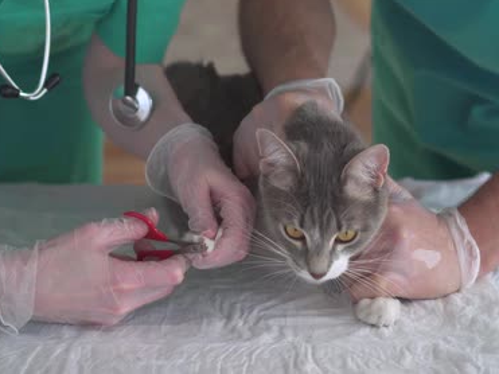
**How far does the latex glove seen at (77,277) lie from the point of view of this shot, in inches? Answer in JSON.**
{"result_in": 39}

**How far is the latex glove seen at (77,277) to the spot at pixel (283,171), in inches? Answer in JSON.**
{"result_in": 8}

**What depth would a depth sensor at the camera report for the gray tabby cat seen at (303,182), in inches? Answer in JSON.**
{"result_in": 41}

**From this vantage point, how far off is the spot at pixel (444,98), in inches? Answer in JSON.**
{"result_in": 50}

**How much distance separates the camera from the spot at pixel (125,297), in inches? Answer in JSON.**
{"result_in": 39}

**Measure the spot at pixel (125,297) to the gray tabby cat seen at (303,182), straight line. In inches, please. Answer in JSON.**
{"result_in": 7}

**How far is the spot at pixel (217,85) from me, looking through this camera, in inches? Answer in JSON.**
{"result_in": 50}

